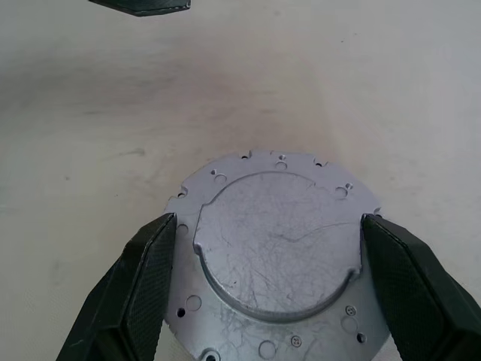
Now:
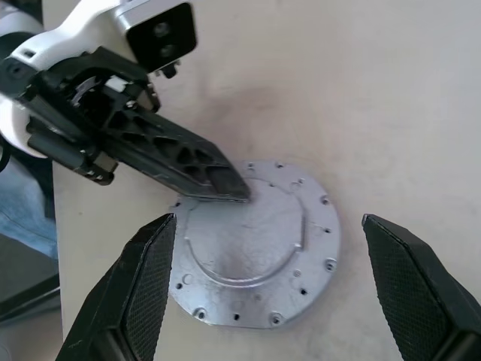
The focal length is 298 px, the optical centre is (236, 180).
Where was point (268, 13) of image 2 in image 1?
[264, 21]
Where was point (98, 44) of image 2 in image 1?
out of view
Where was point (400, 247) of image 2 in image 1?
on the gripper
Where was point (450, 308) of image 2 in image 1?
on the gripper
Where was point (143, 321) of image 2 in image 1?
on the gripper
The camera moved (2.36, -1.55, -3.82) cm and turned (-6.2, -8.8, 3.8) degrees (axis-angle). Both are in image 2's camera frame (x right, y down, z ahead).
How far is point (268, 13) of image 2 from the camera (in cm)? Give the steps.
Match in image 1: (264, 21)
Lens distortion: small
Without the rotation = (264, 21) rotated by (6.2, 8.8, -3.8) degrees = (302, -31)
Parallax in y = -31 − 13 = -44 px
Pixels from centre = -31 − 180 = -211 px
Depth = (focal length × move down − pixels from centre × move ahead) ÷ parallax = (298 × (-1.55) − (-211) × (-3.82)) ÷ (-44) = (-461.9 − 806.02) ÷ (-44) = -1267.92 ÷ (-44) = 28.8 cm
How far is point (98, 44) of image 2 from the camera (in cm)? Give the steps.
Match in image 1: out of view, so can't triangulate
Depth ≈ 13.8 cm
